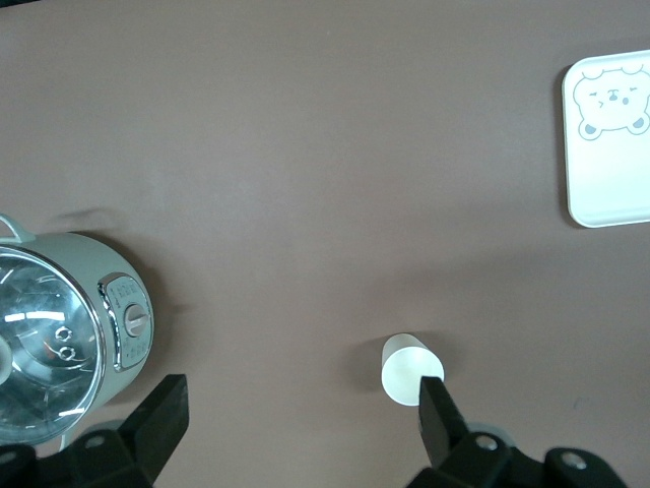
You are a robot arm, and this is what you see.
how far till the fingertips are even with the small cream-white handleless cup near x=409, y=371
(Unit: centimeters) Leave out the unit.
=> 30.8
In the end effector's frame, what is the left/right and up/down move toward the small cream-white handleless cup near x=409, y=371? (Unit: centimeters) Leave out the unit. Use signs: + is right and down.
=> 11.0, 11.6
